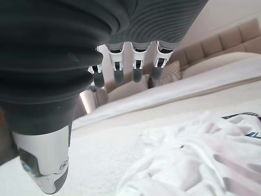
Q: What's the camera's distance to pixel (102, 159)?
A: 42.6 cm
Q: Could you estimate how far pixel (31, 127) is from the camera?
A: 6.1 cm
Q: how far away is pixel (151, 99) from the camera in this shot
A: 77.1 cm
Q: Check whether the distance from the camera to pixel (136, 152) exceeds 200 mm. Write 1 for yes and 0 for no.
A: 1
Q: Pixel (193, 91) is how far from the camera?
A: 63.8 cm
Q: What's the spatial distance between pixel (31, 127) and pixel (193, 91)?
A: 69.8 cm
